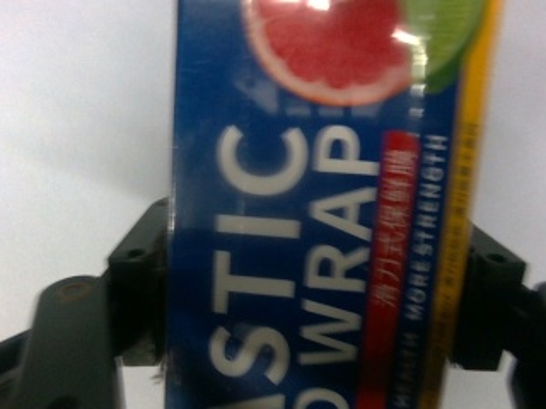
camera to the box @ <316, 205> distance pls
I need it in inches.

2.5 inches or so.

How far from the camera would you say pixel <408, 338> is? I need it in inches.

2.6 inches from the camera.

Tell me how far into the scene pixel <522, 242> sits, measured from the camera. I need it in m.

Approximately 0.120 metres.

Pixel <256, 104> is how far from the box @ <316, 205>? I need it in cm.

Close to 1.9 centimetres.

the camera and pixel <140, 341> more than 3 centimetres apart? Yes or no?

Yes.

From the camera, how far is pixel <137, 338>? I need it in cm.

Somewhere near 6.7 centimetres.

